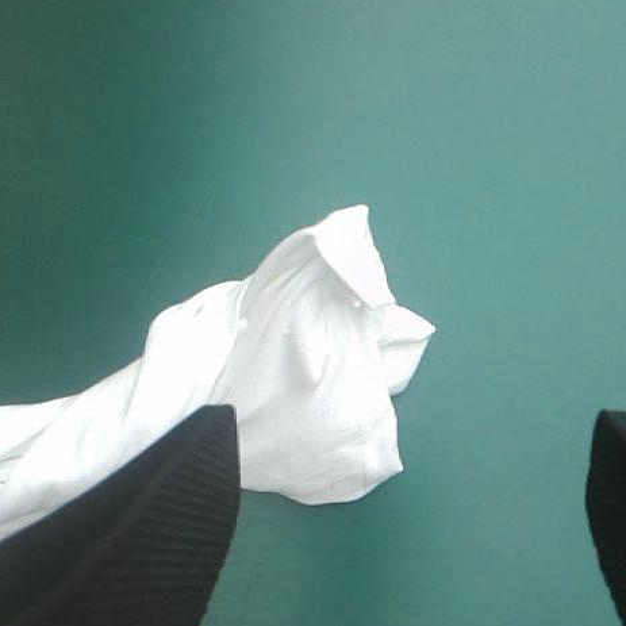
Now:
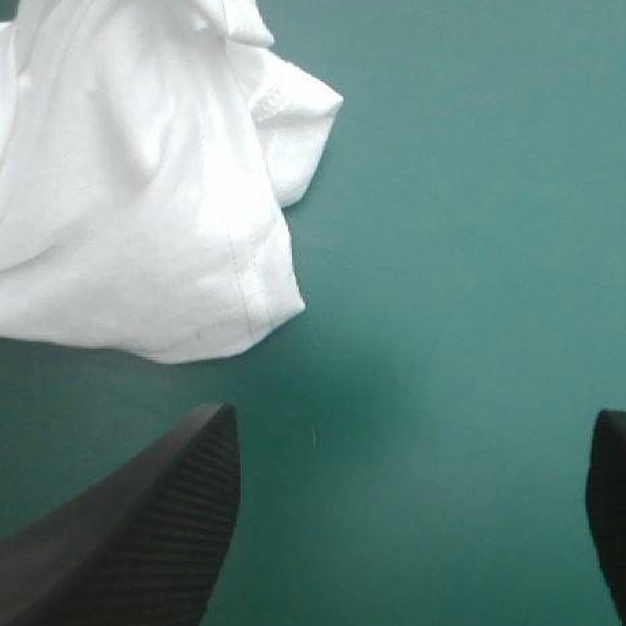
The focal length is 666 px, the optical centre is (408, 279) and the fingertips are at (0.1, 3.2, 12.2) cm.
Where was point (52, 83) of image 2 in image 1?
[262, 330]
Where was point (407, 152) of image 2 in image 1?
[476, 358]
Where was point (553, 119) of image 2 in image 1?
[577, 330]
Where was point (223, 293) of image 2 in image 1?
[351, 458]
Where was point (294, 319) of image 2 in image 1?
[394, 477]
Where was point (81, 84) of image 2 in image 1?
[281, 331]
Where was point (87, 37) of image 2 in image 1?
[288, 306]
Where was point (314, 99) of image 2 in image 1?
[417, 330]
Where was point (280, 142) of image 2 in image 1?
[393, 356]
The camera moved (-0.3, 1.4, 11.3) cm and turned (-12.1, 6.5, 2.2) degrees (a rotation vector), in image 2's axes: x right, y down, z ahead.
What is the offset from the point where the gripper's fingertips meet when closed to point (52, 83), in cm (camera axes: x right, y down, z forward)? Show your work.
Match in image 1: (262, 330)
Lens distortion: small
With the camera's turn undone = (262, 330) rotated by (12.1, -6.5, -2.2) degrees = (179, 195)
Shift in x = 179 - 52 = 127 px
Pixels from centre = 179 - 408 = -229 px
Depth = (focal length · move right - pixels from centre · move ahead) / shift = (666 · (-0.3) - (-229) · 11.3) / 127 = (-199.8 - (-2587.7)) / 127 = 2387.9 / 127 = 18.8 cm
Right of the camera = (x - centre x) · depth / focal length = (52 - 408) · 18.8 / 666 = -10.0 cm
Down from the camera = (y - centre y) · depth / focal length = (83 - 279) · 18.8 / 666 = -5.5 cm
Offset = (right, down, depth) - fingertips = (-10.0, -5.5, 18.8) - (0.1, 3.2, 12.2) = (-10.1, -8.7, 6.6) cm
Between the fingers? no
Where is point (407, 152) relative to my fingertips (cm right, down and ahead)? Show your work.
Match in image 1: (476, 358)
Lens distortion: small
With the camera's turn undone = (476, 358) rotated by (12.1, -6.5, -2.2) degrees = (400, 215)
Shift in y = 215 - 152 = 63 px
Pixels from centre = 215 - 279 = -64 px
Depth = (focal length · move down - pixels from centre · move ahead) / shift = (666 · 1.4 - (-64) · 11.3) / 63 = (932.4 - (-723.2)) / 63 = 1655.6 / 63 = 26.3 cm
Right of the camera = (x - centre x) · depth / focal length = (407 - 408) · 26.3 / 666 = 0.0 cm
Down from the camera = (y - centre y) · depth / focal length = (152 - 279) · 26.3 / 666 = -5.0 cm
Offset = (right, down, depth) - fingertips = (0.0, -5.0, 26.3) - (0.1, 3.2, 12.2) = (-0.1, -8.2, 14.1) cm
Between the fingers? no
